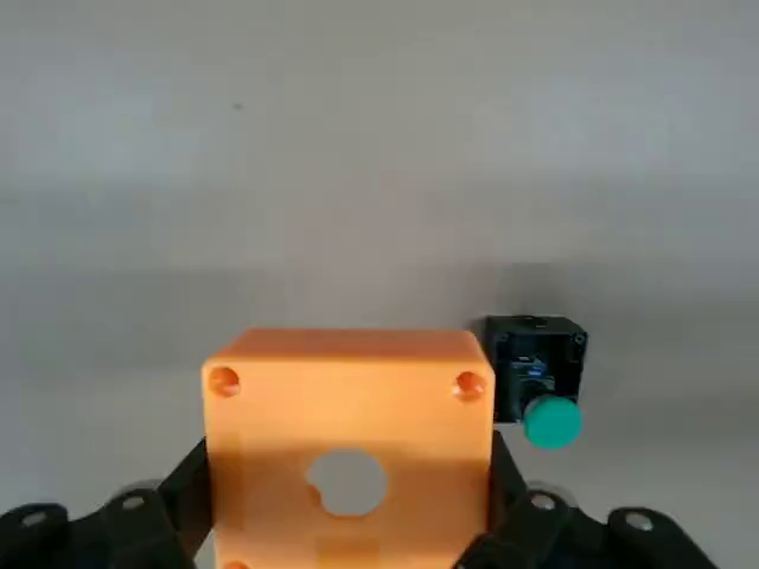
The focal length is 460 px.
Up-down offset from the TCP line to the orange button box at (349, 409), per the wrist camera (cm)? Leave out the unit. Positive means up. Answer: 2.5
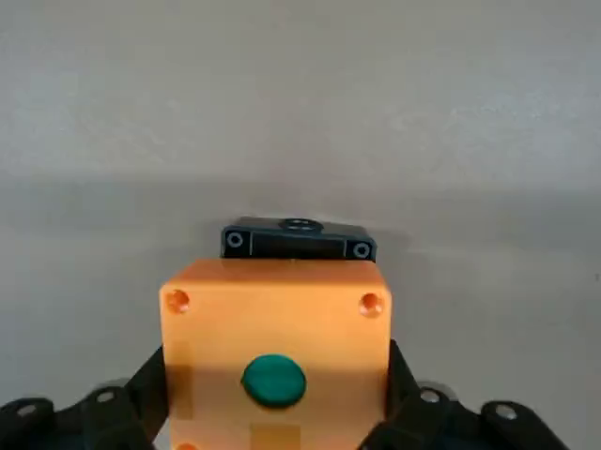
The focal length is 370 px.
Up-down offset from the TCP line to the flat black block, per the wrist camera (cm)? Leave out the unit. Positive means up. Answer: 4.5
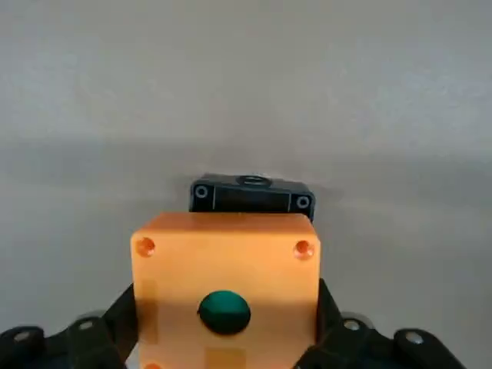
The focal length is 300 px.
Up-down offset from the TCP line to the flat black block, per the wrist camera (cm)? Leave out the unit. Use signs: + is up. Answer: 4.5
